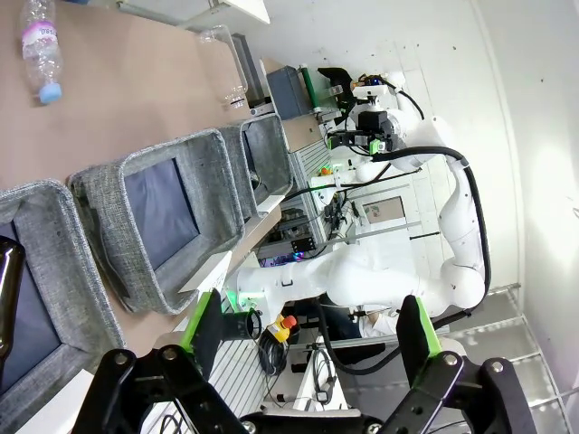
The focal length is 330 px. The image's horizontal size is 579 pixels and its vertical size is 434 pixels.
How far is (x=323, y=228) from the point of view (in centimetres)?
199.8

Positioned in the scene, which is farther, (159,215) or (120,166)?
(159,215)

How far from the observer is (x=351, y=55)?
99.76 inches

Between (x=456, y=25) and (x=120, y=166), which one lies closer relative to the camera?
(x=120, y=166)

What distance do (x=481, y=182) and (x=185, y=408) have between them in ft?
9.70

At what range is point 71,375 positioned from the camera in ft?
0.93

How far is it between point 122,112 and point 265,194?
472 mm

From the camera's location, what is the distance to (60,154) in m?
0.39

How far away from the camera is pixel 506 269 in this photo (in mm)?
2599

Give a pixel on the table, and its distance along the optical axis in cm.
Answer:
(137, 81), 59.9 cm

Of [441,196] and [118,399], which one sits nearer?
[118,399]

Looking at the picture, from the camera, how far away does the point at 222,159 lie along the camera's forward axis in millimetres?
599

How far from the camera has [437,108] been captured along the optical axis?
2439mm

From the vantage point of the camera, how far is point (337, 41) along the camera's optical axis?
2.52 m

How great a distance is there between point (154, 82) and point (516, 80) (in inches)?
96.75

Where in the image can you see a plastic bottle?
(41,50)

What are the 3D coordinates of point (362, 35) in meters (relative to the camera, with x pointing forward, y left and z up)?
(2.435, -0.623, 1.585)

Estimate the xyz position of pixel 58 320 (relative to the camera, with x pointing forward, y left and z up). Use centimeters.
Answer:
(31.1, 27.6, -11.8)

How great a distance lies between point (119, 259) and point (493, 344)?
296.2cm
